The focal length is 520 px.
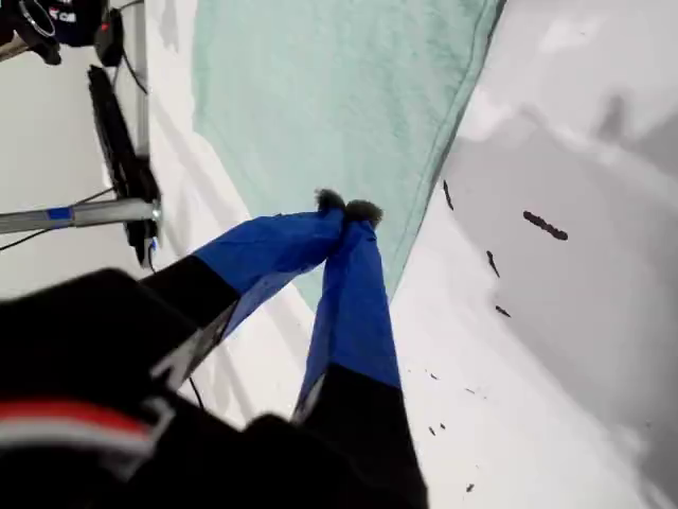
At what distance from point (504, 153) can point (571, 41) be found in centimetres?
3.8

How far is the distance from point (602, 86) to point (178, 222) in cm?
53.6

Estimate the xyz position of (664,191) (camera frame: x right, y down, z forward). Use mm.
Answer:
(81, -16, 129)

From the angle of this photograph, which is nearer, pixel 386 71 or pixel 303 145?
pixel 386 71

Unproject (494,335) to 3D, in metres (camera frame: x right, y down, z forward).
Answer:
(0.057, 0.029, 0.188)

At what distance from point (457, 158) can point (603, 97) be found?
5.7cm

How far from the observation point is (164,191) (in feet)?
2.089

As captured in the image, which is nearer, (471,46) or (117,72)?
(471,46)

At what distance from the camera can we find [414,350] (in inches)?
9.02

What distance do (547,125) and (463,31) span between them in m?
0.044

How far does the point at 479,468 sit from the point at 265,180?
22.2 centimetres

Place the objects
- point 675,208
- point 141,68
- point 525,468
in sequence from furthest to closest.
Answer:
point 141,68, point 525,468, point 675,208

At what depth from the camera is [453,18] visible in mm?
172

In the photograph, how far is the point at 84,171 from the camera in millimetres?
984

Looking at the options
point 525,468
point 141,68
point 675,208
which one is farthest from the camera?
point 141,68

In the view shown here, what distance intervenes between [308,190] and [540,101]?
0.164 metres

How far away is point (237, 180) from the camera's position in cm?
39.6

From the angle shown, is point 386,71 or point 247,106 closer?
point 386,71

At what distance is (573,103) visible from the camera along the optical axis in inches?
5.61

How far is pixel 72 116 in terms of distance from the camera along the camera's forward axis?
3.085ft

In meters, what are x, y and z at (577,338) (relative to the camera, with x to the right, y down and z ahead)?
(0.074, 0.026, 0.159)

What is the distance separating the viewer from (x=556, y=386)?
0.559ft

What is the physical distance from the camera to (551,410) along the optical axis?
17.4cm
